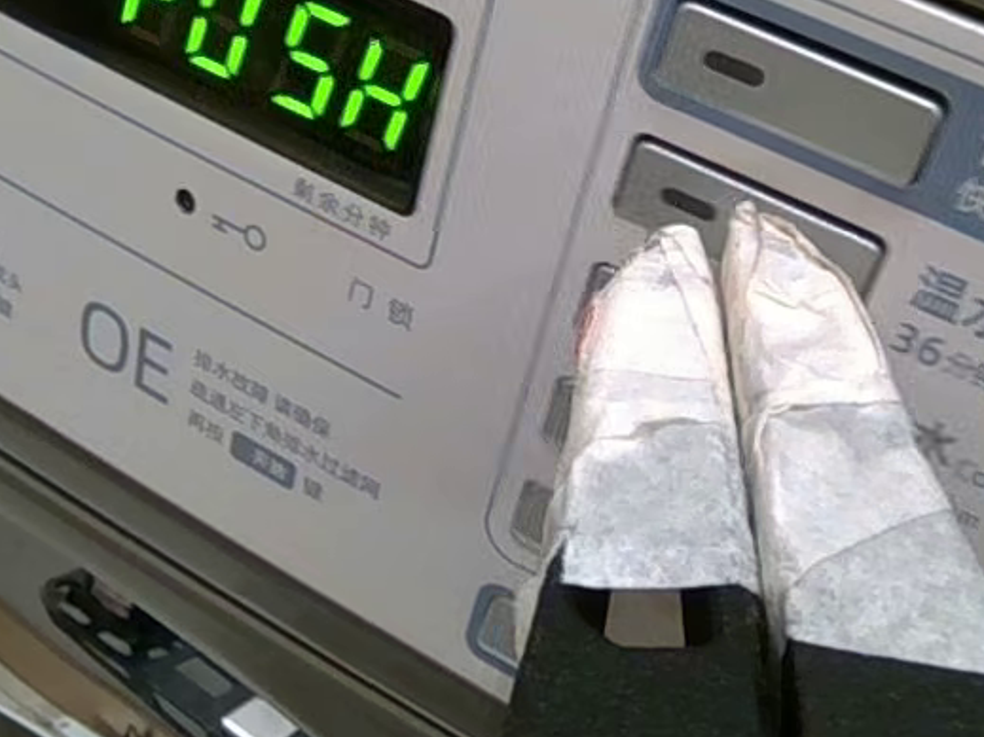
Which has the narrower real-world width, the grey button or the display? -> the grey button
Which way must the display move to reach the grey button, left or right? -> right
